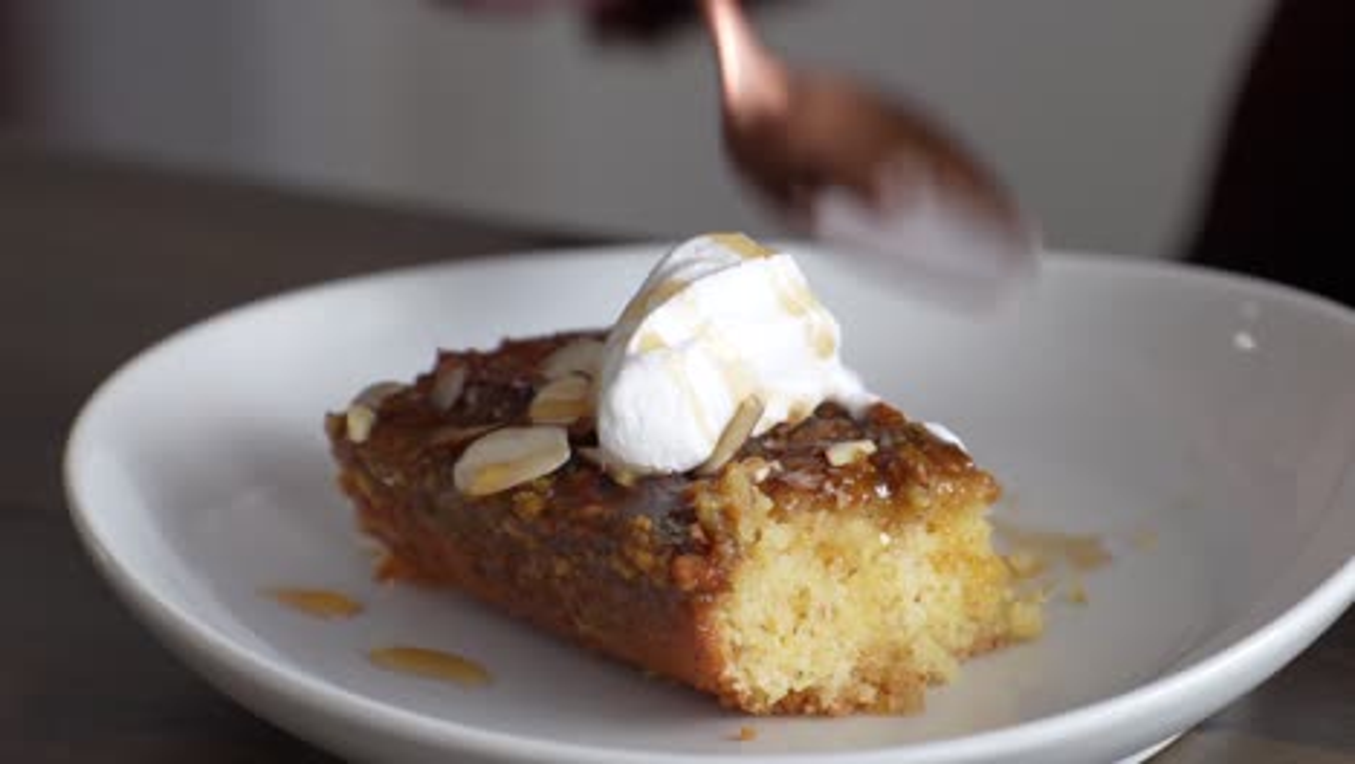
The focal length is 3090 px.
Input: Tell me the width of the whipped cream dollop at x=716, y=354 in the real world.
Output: approx. 3.6cm
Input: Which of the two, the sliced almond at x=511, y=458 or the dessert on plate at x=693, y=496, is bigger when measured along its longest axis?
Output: the dessert on plate
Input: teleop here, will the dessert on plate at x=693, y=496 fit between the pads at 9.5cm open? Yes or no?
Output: yes
